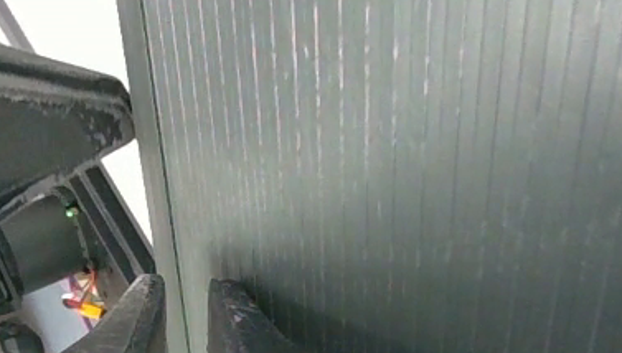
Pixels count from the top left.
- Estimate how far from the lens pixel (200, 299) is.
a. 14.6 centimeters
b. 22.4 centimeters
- a
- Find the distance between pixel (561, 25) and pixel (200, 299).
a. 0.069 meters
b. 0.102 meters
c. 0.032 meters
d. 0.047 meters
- b
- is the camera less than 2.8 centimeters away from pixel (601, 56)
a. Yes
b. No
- b
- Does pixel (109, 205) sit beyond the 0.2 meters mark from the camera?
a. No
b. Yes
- b
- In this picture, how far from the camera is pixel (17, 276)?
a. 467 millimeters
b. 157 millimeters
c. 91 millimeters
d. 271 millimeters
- a
